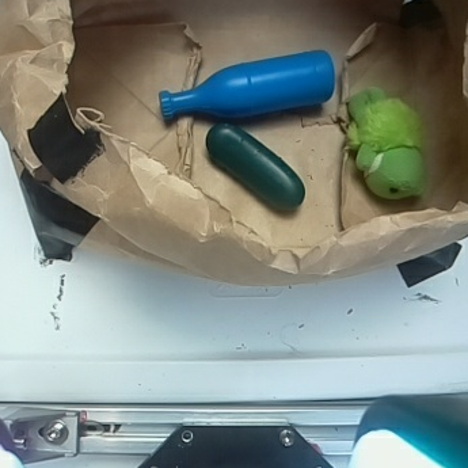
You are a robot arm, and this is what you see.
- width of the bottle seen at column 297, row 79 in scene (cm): 3.1
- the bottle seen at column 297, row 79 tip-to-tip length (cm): 10.9
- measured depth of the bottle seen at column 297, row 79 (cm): 27.1
